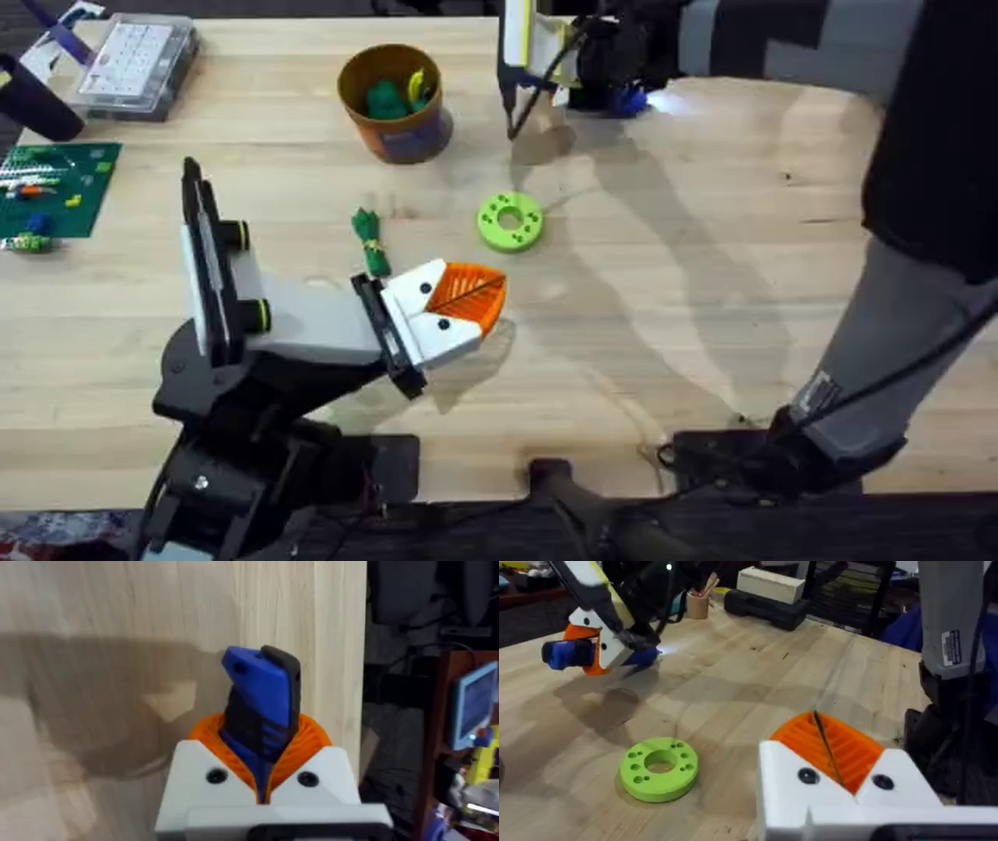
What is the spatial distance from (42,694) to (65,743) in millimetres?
35

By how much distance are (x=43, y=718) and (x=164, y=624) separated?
0.098 metres

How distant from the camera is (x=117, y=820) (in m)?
0.223

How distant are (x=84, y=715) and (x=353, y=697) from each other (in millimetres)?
342

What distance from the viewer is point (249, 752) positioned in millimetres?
169

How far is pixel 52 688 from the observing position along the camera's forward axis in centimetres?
17.5

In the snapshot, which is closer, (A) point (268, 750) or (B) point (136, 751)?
(A) point (268, 750)

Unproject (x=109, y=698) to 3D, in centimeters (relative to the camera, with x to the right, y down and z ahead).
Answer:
(-9.9, 0.1, 19.8)

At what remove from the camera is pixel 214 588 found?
0.752 ft

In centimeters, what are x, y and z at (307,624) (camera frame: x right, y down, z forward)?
(5.9, -7.9, 31.1)

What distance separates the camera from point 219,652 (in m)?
0.247

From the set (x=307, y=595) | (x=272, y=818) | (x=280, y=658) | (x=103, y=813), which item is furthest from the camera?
(x=307, y=595)

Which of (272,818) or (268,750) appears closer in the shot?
(272,818)

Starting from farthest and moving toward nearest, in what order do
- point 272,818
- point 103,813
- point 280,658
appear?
point 103,813, point 280,658, point 272,818

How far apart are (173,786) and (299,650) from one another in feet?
0.733

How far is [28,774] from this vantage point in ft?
0.582

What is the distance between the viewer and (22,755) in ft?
0.567

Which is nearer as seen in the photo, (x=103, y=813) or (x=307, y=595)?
(x=103, y=813)

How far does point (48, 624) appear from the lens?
0.545 feet

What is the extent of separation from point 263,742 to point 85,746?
0.124 m

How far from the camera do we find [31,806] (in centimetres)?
18.3

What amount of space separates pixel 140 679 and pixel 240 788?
12.3cm

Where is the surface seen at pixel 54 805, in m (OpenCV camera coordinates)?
(-0.133, 0.074, 0.191)
